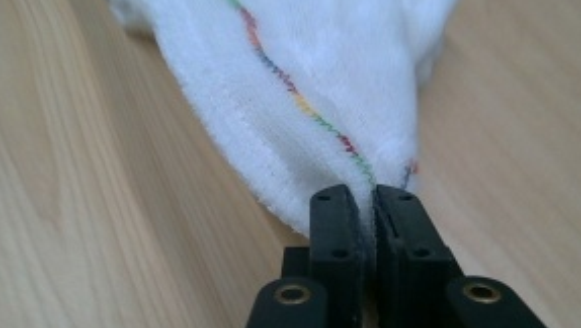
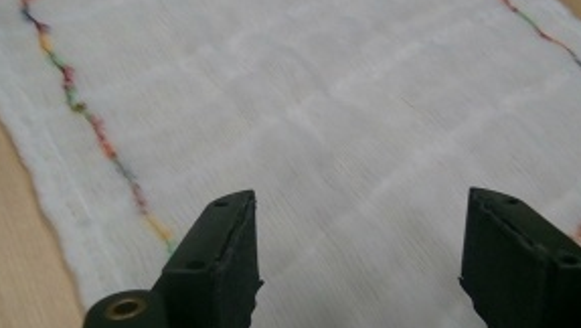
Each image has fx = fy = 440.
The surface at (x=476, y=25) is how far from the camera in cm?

22.5 centimetres.

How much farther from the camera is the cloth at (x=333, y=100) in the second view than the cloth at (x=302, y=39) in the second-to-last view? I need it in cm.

4.5 centimetres.

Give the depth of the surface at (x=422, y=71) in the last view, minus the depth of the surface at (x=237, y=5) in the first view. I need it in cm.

5.1 centimetres.

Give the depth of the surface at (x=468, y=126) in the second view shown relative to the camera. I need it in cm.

18.5 centimetres.

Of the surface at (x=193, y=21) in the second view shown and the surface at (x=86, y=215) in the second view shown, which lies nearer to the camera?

The surface at (x=86, y=215) in the second view shown.

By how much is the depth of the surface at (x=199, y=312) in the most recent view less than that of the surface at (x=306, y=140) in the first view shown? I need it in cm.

5.3 centimetres.

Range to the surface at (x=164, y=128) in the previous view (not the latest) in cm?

17.7 centimetres.

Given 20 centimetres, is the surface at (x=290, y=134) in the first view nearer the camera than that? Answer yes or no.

Yes.

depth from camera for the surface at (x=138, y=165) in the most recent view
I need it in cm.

16.4 centimetres.

